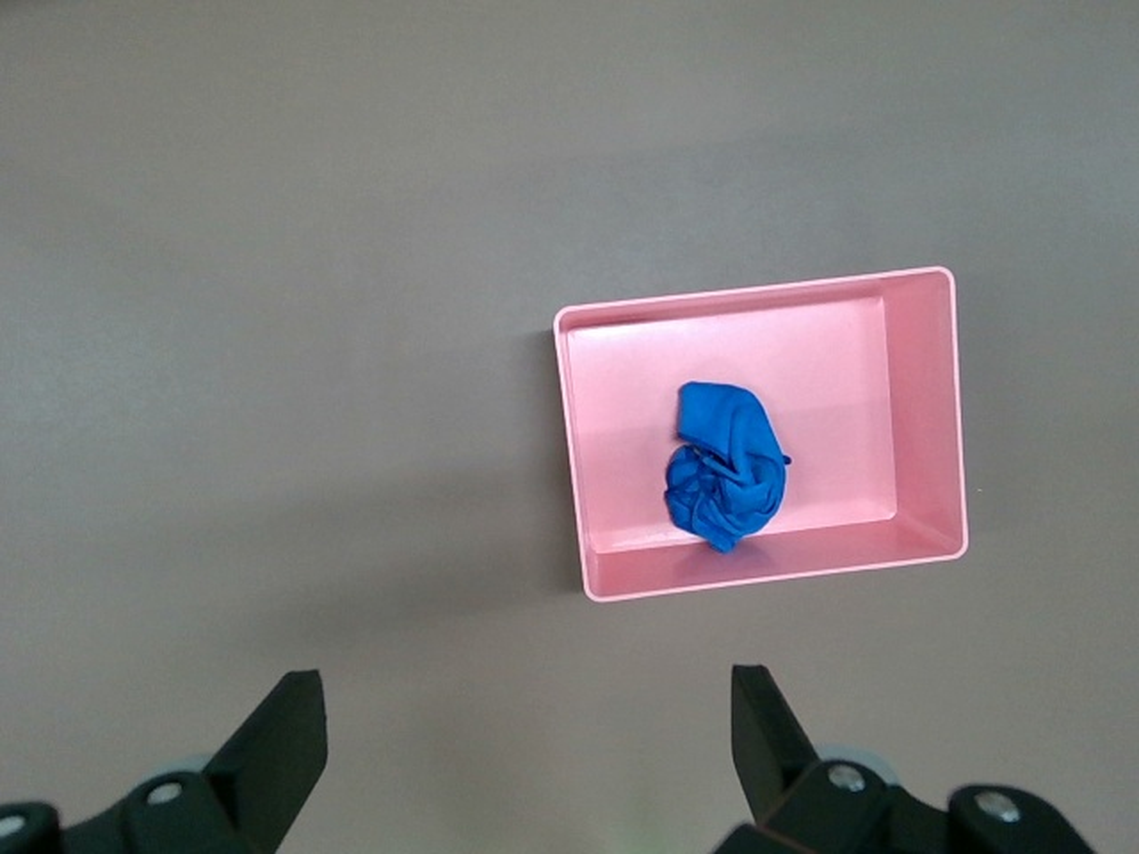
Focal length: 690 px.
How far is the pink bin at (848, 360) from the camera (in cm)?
59.3
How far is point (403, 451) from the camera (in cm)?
64.4
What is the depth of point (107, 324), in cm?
62.5
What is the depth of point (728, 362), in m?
0.641
